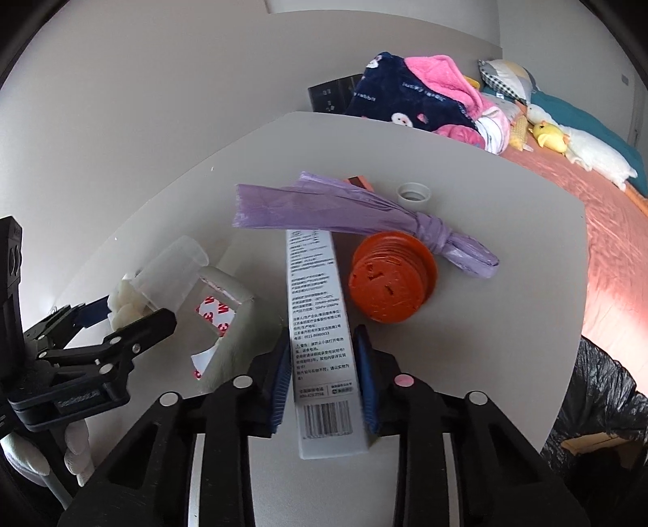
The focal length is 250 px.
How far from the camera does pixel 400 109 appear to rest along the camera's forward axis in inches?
14.76

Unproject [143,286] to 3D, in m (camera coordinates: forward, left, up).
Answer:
(0.139, 0.124, -0.009)

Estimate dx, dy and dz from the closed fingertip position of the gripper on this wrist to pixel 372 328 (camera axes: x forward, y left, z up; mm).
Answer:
(3, -25, 6)

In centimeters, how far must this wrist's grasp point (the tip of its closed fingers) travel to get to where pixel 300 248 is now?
5.4

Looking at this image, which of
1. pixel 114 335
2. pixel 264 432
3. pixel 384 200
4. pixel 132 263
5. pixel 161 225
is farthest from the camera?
pixel 161 225

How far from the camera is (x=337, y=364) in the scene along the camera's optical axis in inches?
3.85

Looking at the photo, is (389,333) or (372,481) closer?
(372,481)

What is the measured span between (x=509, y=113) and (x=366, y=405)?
138.7 cm

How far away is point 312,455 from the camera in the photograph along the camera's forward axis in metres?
0.08

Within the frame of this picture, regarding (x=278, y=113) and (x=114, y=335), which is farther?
(x=278, y=113)

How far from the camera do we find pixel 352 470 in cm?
9.0

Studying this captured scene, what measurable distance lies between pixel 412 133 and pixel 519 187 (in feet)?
0.49

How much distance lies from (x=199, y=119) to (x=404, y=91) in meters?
0.36

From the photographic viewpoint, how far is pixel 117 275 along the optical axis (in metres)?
0.21

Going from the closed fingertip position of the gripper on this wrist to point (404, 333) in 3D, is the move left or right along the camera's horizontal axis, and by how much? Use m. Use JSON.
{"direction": "right", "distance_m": 0.042}

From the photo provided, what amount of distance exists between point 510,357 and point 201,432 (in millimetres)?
150

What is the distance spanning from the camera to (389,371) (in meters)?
0.08

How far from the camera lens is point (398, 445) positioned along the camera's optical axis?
9.3 centimetres

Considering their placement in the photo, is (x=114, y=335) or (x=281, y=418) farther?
(x=114, y=335)

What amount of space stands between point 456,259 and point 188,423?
0.491ft

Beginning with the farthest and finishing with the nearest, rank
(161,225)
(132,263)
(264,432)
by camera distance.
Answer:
1. (161,225)
2. (132,263)
3. (264,432)

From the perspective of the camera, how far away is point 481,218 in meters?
0.16

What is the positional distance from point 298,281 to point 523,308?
138 mm

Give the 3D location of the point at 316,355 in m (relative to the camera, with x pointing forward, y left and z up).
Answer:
(0.102, 0.003, -0.035)

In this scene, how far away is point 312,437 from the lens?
0.08m

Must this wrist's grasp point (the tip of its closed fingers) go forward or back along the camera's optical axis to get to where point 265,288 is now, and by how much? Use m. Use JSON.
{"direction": "forward", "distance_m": 0.034}

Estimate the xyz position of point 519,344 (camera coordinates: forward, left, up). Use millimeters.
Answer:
(106, -111, -40)
